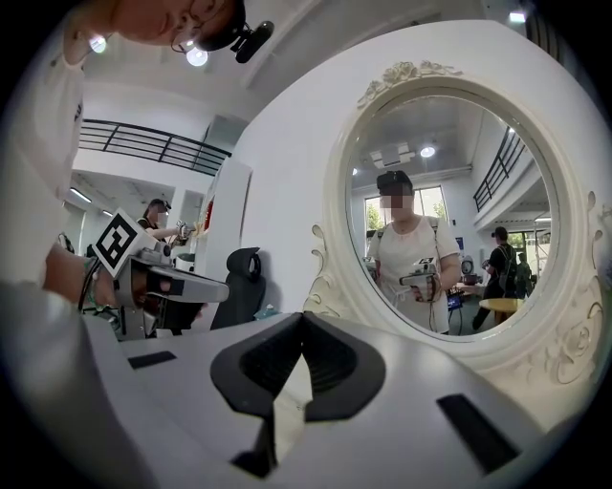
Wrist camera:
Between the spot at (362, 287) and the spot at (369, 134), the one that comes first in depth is the spot at (362, 287).
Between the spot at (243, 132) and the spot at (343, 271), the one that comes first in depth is the spot at (343, 271).
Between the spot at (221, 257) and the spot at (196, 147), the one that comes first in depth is the spot at (221, 257).
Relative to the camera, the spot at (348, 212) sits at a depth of 33.1 centimeters.
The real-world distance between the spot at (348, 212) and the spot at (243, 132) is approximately 353.0 centimeters.
